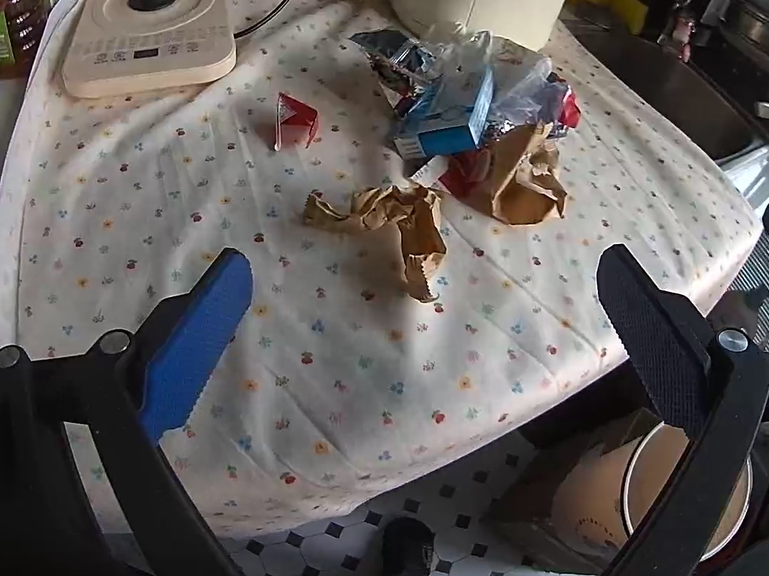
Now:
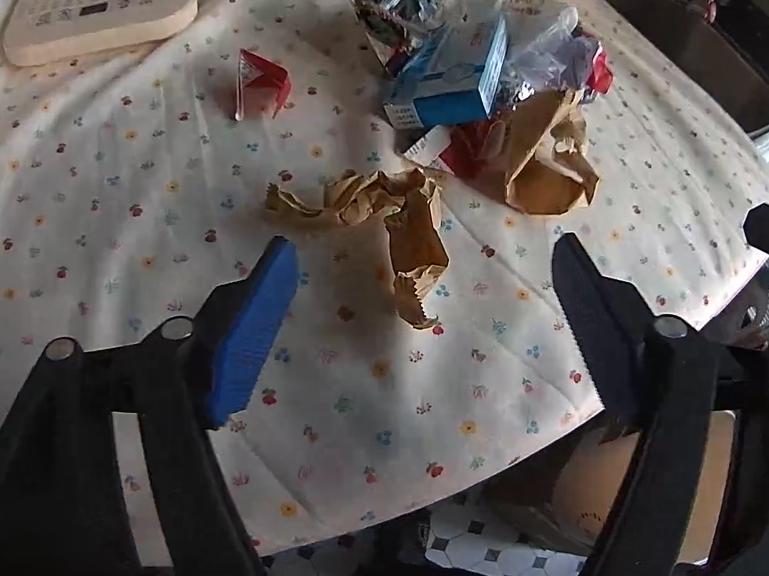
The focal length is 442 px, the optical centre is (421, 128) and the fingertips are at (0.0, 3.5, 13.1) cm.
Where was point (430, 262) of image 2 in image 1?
[433, 251]
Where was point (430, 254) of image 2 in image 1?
[433, 248]
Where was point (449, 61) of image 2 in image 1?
[446, 104]
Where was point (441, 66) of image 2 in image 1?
[439, 108]
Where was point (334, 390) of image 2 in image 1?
[358, 352]
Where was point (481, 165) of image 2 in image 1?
[472, 186]
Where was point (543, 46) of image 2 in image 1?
[522, 91]
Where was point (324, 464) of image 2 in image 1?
[350, 410]
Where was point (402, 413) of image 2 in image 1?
[412, 369]
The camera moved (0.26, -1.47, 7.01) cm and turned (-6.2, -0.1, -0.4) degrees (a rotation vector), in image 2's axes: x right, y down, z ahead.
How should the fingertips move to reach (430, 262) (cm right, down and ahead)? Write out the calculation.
Same point in image 1: (433, 251)
Lens distortion: small
With the camera's turn undone = (433, 251) rotated by (6.2, 0.1, 0.4) degrees = (433, 201)
Shift in y = 201 - 262 = -61 px
Pixels from centre = 201 - 128 = 73 px
Depth = (focal length * move down - pixels from centre * move ahead) / shift = (442 * (-1.47) - 73 * 7.01) / (-61) = (-649.74 - 511.73) / (-61) = -1161.47 / (-61) = 19.0 cm
Right of the camera: about 0.4 cm
Down from the camera: about 6.0 cm
Offset = (right, down, depth) - fingertips = (0.4, 6.0, 19.0) - (0.0, 3.5, 13.1) = (0.4, 2.5, 5.9) cm
Between the fingers? no
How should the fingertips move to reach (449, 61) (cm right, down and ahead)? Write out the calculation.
Same point in image 1: (446, 104)
Lens distortion: small
With the camera's turn undone = (446, 104) rotated by (6.2, 0.1, 0.4) degrees = (447, 56)
Shift in y = 56 - 61 = -5 px, too small to triangulate
Estimated depth: about 28.1 cm
Right of the camera = (x - centre x) * depth / focal length = (449 - 421) * 28.1 / 442 = 1.8 cm
Down from the camera = (y - centre y) * depth / focal length = (61 - 128) * 28.1 / 442 = -4.3 cm
Offset = (right, down, depth) - fingertips = (1.8, -4.3, 28.1) - (0.0, 3.5, 13.1) = (1.8, -7.8, 15.0) cm
Between the fingers? no
